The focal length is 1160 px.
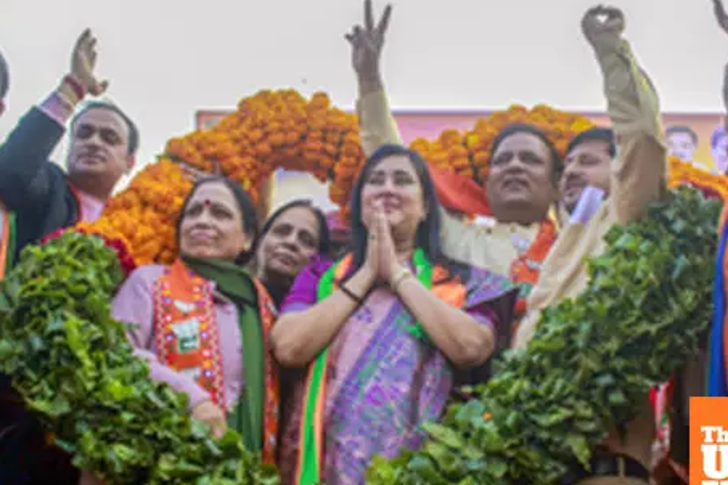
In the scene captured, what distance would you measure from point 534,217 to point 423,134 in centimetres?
540

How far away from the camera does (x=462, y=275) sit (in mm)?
4947

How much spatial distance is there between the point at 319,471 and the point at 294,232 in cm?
140

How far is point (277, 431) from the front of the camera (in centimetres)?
477

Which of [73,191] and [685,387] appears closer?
[685,387]

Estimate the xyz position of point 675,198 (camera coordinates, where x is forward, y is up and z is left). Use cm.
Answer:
(455, 17, -122)

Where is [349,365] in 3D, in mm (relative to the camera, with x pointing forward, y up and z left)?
(4642, -491, 58)

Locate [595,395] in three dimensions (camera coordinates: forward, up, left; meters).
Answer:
(4.14, -0.55, -0.83)

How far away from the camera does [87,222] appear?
17.1 ft

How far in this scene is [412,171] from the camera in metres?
5.15

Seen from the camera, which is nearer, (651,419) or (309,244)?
(651,419)

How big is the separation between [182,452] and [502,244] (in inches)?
83.7

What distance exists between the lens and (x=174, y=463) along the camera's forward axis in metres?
4.12

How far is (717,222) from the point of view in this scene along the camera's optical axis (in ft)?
14.8

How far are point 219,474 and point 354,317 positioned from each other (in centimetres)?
94

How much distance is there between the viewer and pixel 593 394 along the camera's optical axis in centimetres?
415

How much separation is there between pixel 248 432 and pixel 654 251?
1.70 meters

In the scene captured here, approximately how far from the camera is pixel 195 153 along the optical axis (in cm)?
615

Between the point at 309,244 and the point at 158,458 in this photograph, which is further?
the point at 309,244

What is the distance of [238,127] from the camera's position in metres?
6.33

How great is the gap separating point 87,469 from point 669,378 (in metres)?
2.19
